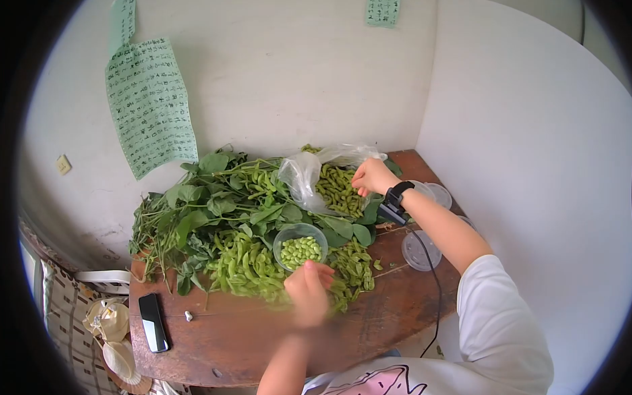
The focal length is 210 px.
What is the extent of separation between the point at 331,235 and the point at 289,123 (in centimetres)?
33.5

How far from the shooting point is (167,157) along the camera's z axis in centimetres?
50.5

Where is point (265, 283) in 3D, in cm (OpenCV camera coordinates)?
(-11.1, 18.4, 40.7)

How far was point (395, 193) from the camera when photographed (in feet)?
1.232

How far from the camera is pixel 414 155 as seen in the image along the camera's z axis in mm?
751

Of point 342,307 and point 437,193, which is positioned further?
point 437,193

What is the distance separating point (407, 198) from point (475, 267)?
185mm

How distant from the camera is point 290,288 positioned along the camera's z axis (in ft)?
1.015

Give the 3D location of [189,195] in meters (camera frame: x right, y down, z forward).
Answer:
(-0.286, -0.003, 0.406)

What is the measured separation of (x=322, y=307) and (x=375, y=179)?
0.271m

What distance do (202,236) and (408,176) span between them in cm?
67.2

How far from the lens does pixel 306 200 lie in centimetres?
44.2

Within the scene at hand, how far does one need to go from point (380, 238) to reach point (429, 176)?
342mm

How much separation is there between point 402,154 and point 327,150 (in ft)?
1.220

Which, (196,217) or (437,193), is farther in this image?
(437,193)

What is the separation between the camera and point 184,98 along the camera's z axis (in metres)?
0.391

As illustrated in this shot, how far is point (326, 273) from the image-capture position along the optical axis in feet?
1.102

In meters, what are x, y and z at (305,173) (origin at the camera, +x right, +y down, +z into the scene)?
(-0.023, -0.054, 0.459)

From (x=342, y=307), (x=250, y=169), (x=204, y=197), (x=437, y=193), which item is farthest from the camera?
(x=437, y=193)

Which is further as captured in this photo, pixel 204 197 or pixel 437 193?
pixel 437 193

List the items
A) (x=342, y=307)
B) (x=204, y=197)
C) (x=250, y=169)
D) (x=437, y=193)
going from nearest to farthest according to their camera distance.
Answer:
(x=342, y=307)
(x=204, y=197)
(x=250, y=169)
(x=437, y=193)

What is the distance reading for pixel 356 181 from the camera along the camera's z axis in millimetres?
499

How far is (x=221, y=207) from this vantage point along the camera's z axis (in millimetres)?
441
